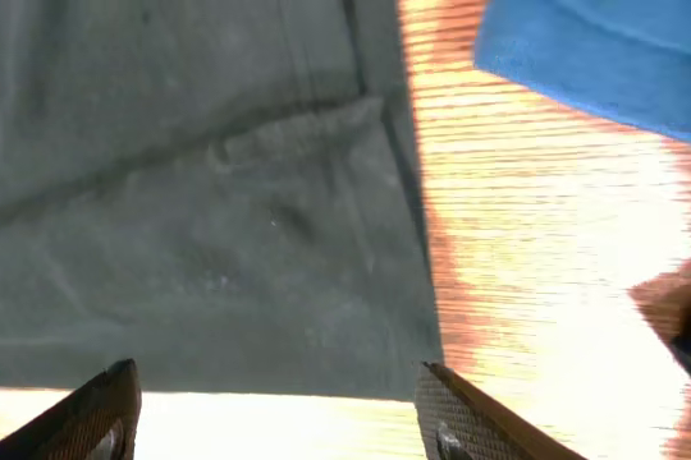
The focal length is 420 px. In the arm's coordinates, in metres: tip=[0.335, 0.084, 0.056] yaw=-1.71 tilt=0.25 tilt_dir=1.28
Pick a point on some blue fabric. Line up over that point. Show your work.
Blue fabric: pixel (604, 55)
Spot straight below the gripper: (331, 257)
Offset right in the picture: about 0.066 m
Offset up in the picture: about 0.070 m
Picture right, in the arm's axes = (cos(yaw), sin(yaw)) = (cos(-1.71), sin(-1.71)) = (-0.139, -0.990)
Picture up, in the arm's axes = (-sin(yaw), cos(yaw)) = (0.990, -0.139)
Move = offset right * picture right + offset up * picture up = 0.066 * (-0.139, -0.990) + 0.070 * (0.990, -0.139) = (0.060, -0.075) m
Target = tip + move = (0.335, 0.084) + (0.060, -0.075) = (0.395, 0.009) m
Length of the move = sqrt(0.060^2 + (-0.075)^2) = 0.096 m
Lined up already (within 0.02 m)? 0.096 >= 0.02, so no
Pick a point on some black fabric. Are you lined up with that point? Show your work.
Black fabric: pixel (150, 208)
Spot straight below the gripper: (331, 257)
Offset right in the picture: about -0.074 m
Offset up in the picture: about 0.011 m
Picture right, in the arm's axes = (cos(yaw), sin(yaw)) = (cos(-1.71), sin(-1.71)) = (-0.139, -0.990)
Picture up, in the arm's axes = (-sin(yaw), cos(yaw)) = (0.990, -0.139)
Move = offset right * picture right + offset up * picture up = -0.074 * (-0.139, -0.990) + 0.011 * (0.990, -0.139) = (0.021, 0.072) m
Target = tip + move = (0.335, 0.084) + (0.021, 0.072) = (0.356, 0.156) m
Length of the move = sqrt(0.021^2 + 0.072^2) = 0.075 m
Lined up (within 0.02 m)? 0.075 >= 0.02, so no
